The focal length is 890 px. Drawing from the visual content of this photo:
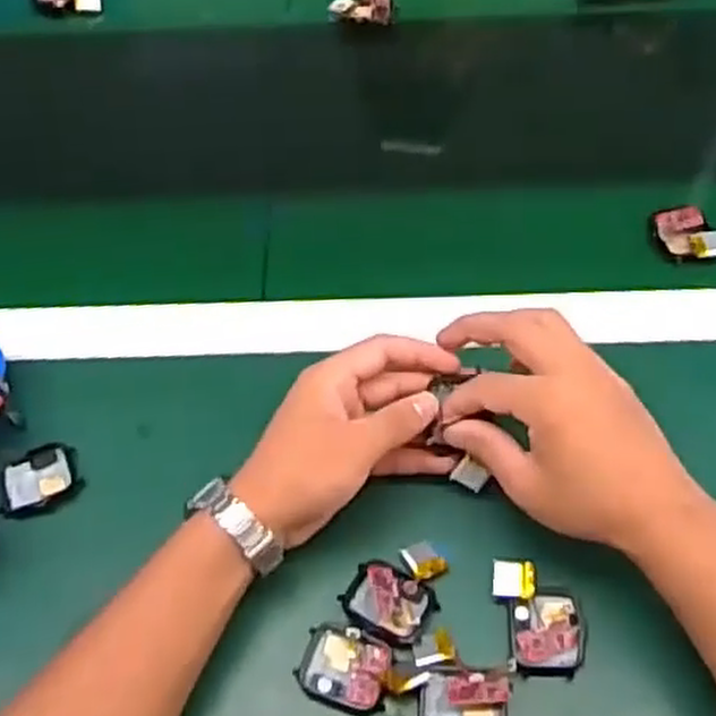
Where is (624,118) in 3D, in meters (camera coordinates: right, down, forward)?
(0.262, -0.235, 0.868)

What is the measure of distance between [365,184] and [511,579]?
50.0 cm

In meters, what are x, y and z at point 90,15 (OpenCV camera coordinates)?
(-0.233, -0.298, 0.778)

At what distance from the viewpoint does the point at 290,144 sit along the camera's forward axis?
847 millimetres

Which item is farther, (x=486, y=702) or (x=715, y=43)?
(x=715, y=43)

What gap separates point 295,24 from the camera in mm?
814

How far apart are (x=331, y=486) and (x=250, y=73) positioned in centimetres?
49.9

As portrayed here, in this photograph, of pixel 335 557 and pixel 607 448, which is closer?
pixel 607 448

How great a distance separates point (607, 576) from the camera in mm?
463

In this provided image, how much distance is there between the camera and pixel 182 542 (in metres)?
0.436

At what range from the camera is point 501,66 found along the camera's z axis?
84.6cm

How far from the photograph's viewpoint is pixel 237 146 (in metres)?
0.837

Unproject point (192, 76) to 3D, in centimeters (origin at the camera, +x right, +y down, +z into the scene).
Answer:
(-15.0, -25.5, 81.0)

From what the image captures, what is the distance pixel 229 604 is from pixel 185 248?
1.406ft

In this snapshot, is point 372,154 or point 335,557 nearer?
point 335,557

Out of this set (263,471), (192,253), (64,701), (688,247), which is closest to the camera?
(64,701)

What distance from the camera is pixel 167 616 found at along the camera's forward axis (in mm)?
427

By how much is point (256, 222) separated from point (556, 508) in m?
0.489

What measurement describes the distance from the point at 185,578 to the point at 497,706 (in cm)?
16.5

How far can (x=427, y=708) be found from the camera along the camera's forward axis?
0.442m

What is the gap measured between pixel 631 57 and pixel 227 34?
1.244 ft

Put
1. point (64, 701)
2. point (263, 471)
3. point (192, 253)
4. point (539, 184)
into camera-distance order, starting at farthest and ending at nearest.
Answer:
point (539, 184) > point (192, 253) > point (263, 471) > point (64, 701)

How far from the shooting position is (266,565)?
463mm
